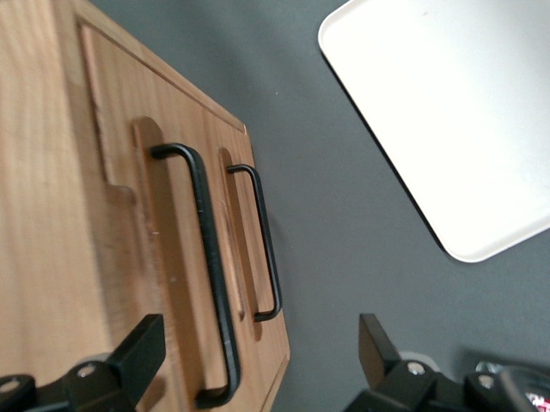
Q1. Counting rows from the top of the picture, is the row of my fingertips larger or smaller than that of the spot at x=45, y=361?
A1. smaller

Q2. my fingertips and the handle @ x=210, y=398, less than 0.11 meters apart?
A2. yes

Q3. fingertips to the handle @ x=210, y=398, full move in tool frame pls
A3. left 0.031 meters; down 0.068 meters; forward 0.035 meters

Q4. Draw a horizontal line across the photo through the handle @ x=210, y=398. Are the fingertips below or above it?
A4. above

